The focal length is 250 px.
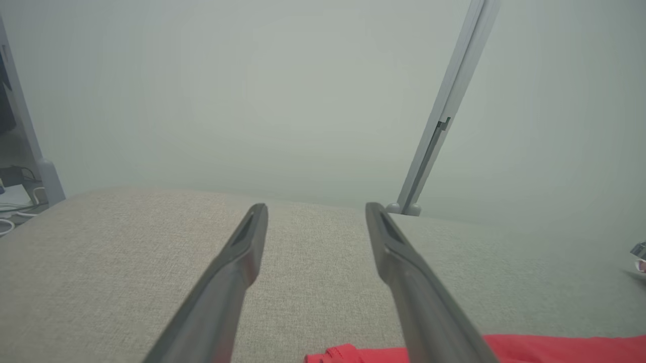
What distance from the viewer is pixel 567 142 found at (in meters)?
0.686

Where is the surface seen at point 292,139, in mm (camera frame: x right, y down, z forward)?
(-77, -135, 625)

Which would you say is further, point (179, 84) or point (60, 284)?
point (179, 84)

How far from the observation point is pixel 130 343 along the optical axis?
0.572 feet

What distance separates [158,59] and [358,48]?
1.431 feet

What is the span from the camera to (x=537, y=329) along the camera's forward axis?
0.800 ft

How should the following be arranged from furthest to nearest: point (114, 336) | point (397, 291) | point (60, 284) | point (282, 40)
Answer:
point (282, 40) > point (60, 284) > point (114, 336) > point (397, 291)

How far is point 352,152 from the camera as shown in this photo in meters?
0.652

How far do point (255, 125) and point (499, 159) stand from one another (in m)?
0.686

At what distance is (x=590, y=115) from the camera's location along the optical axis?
0.650m

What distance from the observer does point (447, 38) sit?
54.0cm

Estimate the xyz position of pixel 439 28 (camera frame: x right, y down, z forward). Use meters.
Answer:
(0.256, -0.364, 0.530)

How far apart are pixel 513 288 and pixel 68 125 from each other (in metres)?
0.941

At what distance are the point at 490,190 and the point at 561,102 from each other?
296 millimetres

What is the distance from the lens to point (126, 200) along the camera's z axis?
0.335m

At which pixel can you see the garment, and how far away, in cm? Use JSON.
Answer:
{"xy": [555, 347], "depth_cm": 20.2}

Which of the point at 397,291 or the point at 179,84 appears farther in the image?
the point at 179,84

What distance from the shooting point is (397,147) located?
657 millimetres
